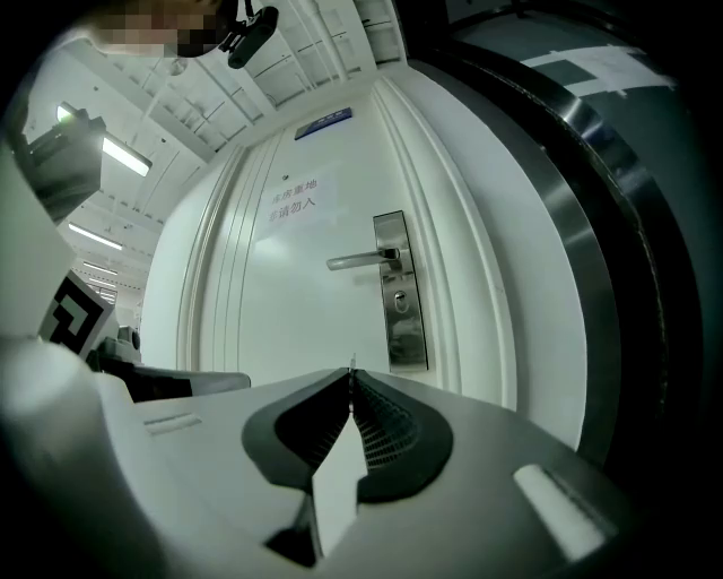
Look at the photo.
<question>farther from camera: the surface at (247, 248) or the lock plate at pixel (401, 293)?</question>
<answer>The more distant is the surface at (247, 248).</answer>
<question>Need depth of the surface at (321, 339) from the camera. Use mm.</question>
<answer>Roughly 354 mm from the viewpoint.</answer>
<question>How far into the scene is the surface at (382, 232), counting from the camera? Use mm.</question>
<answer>The camera is 362 mm from the surface at (382, 232).</answer>
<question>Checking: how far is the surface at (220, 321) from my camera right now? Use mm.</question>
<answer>486 mm or so.</answer>
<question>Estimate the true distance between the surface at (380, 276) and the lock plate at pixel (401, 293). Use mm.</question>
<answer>That's roughly 58 mm.</answer>
